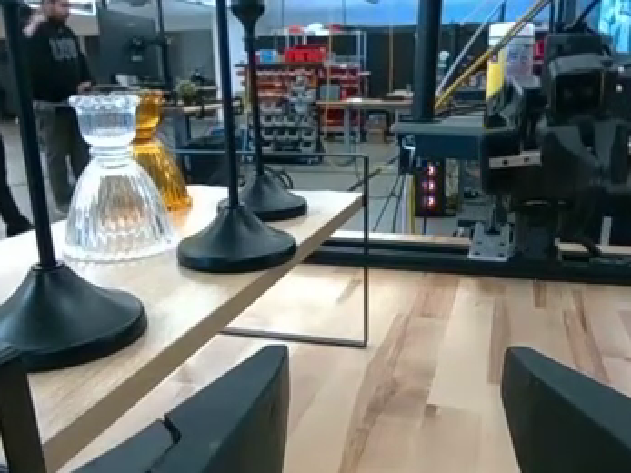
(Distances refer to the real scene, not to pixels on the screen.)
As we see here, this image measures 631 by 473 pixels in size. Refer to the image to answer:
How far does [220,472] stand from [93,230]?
0.316 metres

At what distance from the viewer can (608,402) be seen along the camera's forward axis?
0.253 ft

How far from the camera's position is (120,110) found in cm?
35.7

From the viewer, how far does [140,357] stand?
24.3 centimetres

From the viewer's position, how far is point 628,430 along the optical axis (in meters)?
0.069

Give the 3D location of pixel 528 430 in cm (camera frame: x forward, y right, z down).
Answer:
(9.0, 3.4, 3.1)

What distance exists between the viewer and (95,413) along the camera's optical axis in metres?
0.209

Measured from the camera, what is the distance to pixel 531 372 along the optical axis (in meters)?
0.091

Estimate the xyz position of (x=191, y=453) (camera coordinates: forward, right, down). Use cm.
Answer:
(6.5, -1.4, 2.4)

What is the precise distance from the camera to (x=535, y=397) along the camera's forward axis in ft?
0.290

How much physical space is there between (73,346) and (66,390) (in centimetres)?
2.4

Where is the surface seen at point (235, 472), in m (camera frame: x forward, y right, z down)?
(0.072, -0.010, 0.029)

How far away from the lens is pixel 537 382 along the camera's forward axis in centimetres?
8.8

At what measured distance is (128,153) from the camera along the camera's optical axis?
0.380 meters
